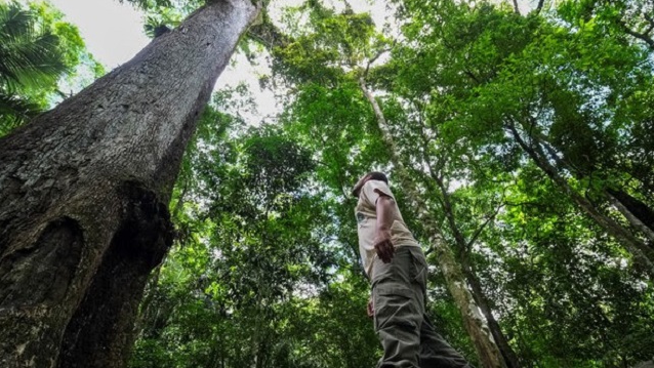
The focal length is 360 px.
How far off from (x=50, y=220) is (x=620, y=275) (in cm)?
1349

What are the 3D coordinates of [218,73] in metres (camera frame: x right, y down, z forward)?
(-1.36, -1.39, 4.62)

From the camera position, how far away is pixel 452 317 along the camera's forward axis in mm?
11946

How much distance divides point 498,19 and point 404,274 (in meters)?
10.1

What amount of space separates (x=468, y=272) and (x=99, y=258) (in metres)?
9.15

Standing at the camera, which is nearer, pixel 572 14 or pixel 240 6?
pixel 240 6

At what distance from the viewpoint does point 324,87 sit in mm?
11726

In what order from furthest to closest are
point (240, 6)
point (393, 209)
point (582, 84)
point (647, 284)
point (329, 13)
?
point (329, 13) > point (647, 284) > point (582, 84) > point (240, 6) > point (393, 209)

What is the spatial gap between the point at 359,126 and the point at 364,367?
23.4ft

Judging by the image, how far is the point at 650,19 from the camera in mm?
11430

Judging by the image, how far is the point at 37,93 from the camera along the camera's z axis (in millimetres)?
12839

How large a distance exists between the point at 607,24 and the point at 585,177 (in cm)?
433

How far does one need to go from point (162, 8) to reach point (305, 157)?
7.50m

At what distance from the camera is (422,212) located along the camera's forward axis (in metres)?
6.38

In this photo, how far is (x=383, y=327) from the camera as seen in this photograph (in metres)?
2.25

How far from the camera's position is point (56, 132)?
235cm

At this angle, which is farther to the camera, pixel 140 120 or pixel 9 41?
pixel 9 41

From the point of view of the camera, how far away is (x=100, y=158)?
233 cm

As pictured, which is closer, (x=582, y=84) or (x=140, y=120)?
(x=140, y=120)

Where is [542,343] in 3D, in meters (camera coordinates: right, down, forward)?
(7.57, 5.61, 11.91)

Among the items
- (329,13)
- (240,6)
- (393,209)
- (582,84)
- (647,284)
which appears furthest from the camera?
(329,13)

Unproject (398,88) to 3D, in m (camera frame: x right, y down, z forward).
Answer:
(2.41, -3.18, 11.96)

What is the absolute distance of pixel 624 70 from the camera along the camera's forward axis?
8.63 metres
